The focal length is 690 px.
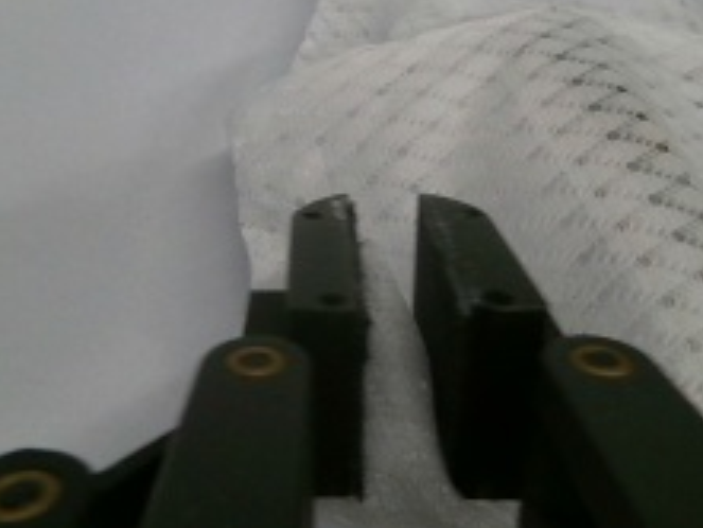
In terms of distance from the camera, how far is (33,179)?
5.31 inches

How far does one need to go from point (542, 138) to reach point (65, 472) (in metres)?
0.100

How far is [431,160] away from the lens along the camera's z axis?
130 millimetres

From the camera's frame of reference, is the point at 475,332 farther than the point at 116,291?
No

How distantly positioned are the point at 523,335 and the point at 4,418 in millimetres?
94

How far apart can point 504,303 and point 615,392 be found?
0.018 m

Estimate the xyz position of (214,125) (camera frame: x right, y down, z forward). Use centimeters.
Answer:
(-3.1, -3.1, 15.3)

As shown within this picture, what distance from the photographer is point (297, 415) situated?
65 millimetres

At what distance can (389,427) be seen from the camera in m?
0.094

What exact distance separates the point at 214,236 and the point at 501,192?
2.33 inches

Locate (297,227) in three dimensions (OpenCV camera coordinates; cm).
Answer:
(-0.8, -0.5, 9.9)

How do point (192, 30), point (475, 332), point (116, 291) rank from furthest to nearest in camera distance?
point (192, 30) → point (116, 291) → point (475, 332)

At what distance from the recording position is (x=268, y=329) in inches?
3.36

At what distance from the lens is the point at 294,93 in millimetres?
143

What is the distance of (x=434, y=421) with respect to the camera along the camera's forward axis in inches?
3.55

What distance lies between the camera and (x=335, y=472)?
0.082 meters

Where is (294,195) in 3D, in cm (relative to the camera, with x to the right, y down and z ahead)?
(-1.1, -1.3, 13.5)

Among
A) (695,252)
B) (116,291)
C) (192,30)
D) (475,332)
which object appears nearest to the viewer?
(475,332)

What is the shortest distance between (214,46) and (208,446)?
0.122 metres

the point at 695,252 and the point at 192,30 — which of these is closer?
the point at 695,252

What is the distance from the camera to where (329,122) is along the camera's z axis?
13.6 cm

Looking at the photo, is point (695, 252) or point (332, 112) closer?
point (695, 252)
